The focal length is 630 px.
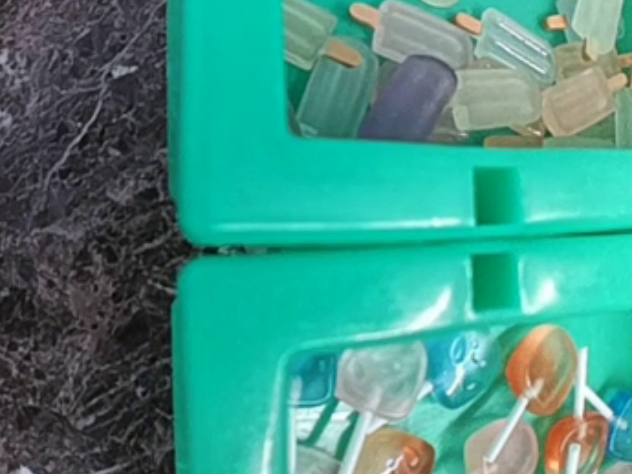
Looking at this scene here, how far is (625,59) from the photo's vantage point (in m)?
0.175

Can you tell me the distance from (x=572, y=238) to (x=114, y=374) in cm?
15.7

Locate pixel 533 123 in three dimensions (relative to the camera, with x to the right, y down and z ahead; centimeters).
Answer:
(5.9, -2.9, 16.1)

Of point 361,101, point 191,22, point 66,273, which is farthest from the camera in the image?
point 66,273

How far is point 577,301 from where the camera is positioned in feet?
0.251

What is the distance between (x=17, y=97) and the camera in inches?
7.61

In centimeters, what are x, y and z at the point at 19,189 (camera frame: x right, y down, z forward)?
(-9.8, -1.5, 19.1)

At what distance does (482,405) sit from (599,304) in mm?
85

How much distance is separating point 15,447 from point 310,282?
0.550ft

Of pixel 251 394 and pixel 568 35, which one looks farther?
pixel 568 35

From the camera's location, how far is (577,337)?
171 mm

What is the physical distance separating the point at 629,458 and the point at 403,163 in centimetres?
15.7

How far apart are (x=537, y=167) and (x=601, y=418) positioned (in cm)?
12.6

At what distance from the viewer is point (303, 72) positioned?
0.459 feet

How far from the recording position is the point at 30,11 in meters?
0.196

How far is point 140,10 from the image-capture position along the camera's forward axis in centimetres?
20.4

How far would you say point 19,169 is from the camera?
7.54 inches

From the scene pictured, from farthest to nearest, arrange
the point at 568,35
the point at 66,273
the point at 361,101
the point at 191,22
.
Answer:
1. the point at 66,273
2. the point at 568,35
3. the point at 361,101
4. the point at 191,22

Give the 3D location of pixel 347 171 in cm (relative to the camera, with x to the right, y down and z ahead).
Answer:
(0.3, -0.7, 6.3)

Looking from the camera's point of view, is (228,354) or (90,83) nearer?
(228,354)

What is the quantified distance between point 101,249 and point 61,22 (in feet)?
0.269

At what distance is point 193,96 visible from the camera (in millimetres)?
58

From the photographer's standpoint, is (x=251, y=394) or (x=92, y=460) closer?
(x=251, y=394)
